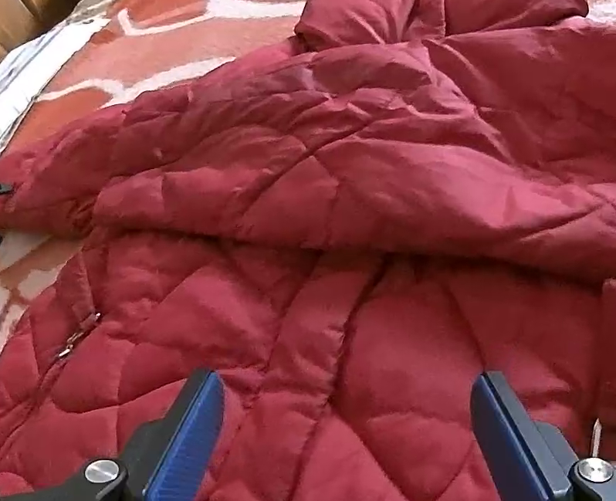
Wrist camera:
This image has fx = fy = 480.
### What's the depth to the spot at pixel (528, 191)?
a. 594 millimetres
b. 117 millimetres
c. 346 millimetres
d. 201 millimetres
d

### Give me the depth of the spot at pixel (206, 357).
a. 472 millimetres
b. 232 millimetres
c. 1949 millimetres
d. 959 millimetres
b

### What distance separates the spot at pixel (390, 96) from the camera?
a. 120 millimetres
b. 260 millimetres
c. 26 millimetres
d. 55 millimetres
b

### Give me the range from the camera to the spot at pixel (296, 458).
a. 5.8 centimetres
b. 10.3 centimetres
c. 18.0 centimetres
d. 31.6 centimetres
c

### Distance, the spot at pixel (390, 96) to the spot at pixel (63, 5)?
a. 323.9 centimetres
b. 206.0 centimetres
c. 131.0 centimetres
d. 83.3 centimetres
c

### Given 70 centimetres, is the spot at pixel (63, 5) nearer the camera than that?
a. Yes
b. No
b

